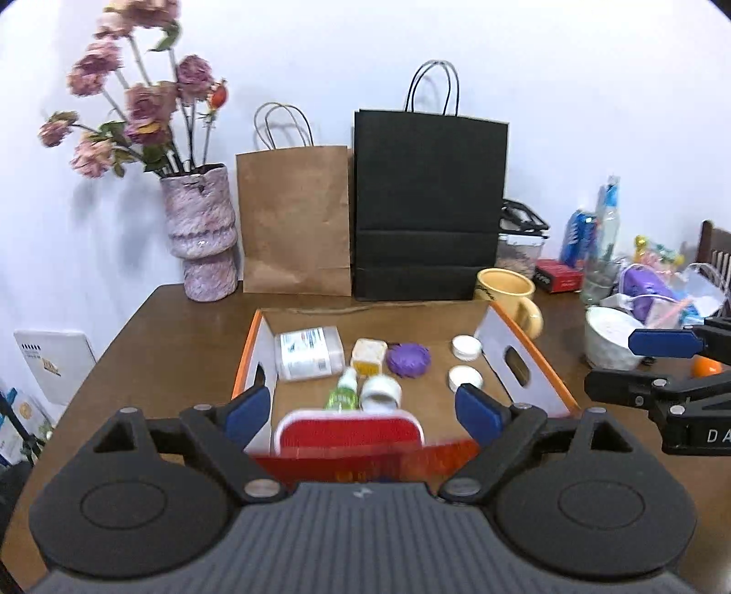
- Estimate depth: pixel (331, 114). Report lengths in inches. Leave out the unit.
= 21.7
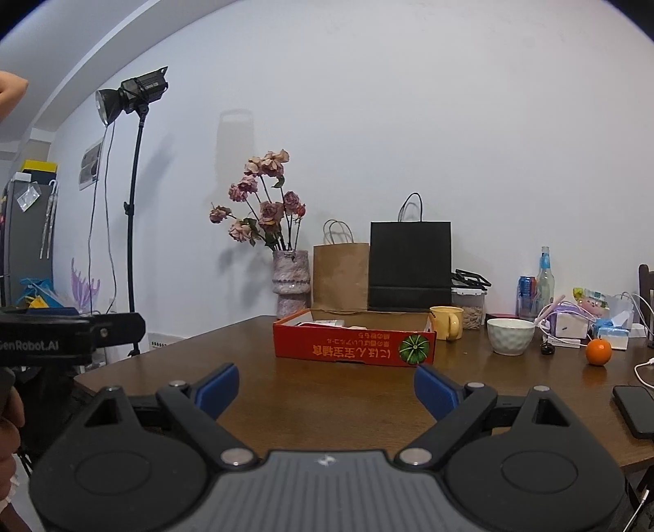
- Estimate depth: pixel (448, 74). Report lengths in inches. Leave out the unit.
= 34.0
